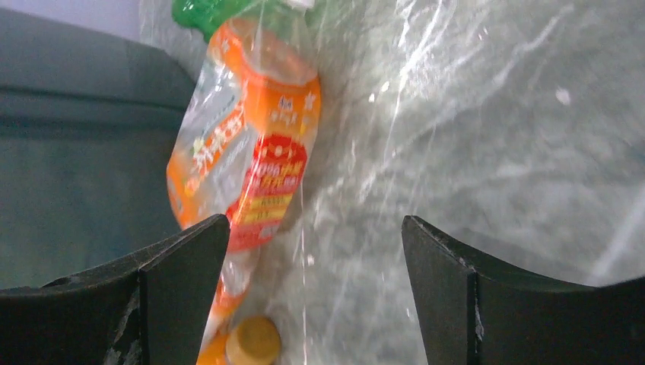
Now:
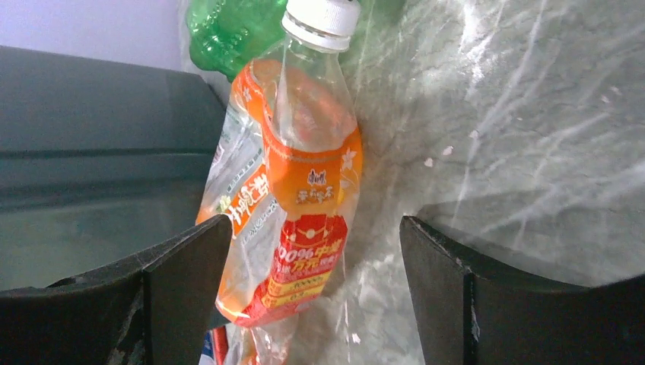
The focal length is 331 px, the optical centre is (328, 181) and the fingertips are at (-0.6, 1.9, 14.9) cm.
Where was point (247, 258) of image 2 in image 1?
[219, 188]
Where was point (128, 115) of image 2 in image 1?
[101, 72]
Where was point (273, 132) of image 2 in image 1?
[251, 67]
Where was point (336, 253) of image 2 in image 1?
[297, 175]
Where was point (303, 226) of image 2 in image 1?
[274, 142]
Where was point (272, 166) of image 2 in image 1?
[249, 95]
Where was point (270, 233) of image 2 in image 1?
[241, 161]
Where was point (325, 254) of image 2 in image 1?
[289, 175]
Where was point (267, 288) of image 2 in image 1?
[237, 206]
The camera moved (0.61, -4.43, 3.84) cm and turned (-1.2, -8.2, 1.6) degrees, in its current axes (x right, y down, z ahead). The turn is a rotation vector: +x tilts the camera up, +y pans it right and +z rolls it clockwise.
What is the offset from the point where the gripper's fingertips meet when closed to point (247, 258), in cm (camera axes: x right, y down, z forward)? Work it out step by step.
In image 1: (219, 188)
Lens distortion: small
With the camera's turn undone = (219, 188) rotated by (1.2, 8.2, -1.6) degrees = (270, 183)
Disparity in y = 183 − 258 = -75 px
Pixels from centre = 183 − 181 = 2 px
Depth = (focal length × move down − pixels from centre × move ahead) ÷ disparity = (331 × (-4.43) − 2 × 3.84) ÷ (-75) = (-1466.33 − 7.68) ÷ (-75) = -1474.01 ÷ (-75) = 19.7 cm
Right of the camera = (x − centre x) × depth ÷ focal length = (247 − 328) × 19.7 ÷ 331 = -4.8 cm
Down from the camera = (y − centre y) × depth ÷ focal length = (258 − 181) × 19.7 ÷ 331 = 4.6 cm
From the fingertips = (right, down, depth) − fingertips = (-4.8, 4.6, 19.7) − (-0.6, 1.9, 14.9) = (-4.2, 2.7, 4.8) cm
Between the fingers? no
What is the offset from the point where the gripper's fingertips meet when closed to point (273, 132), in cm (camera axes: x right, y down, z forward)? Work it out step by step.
In image 1: (251, 67)
Lens distortion: small
With the camera's turn undone = (251, 67) rotated by (1.2, 8.2, -1.6) degrees = (296, 63)
Disparity in y = 63 − 132 = -69 px
Pixels from centre = 63 − 181 = -118 px
Depth = (focal length × move down − pixels from centre × move ahead) ÷ disparity = (331 × (-4.43) − (-118) × 3.84) ÷ (-69) = (-1466.33 − (-453.12)) ÷ (-69) = -1013.21 ÷ (-69) = 14.7 cm
Right of the camera = (x − centre x) × depth ÷ focal length = (273 − 328) × 14.7 ÷ 331 = -2.4 cm
Down from the camera = (y − centre y) × depth ÷ focal length = (132 − 181) × 14.7 ÷ 331 = -2.2 cm
From the fingertips = (right, down, depth) − fingertips = (-2.4, -2.2, 14.7) − (-0.6, 1.9, 14.9) = (-1.8, -4.1, -0.2) cm
Between the fingers? no
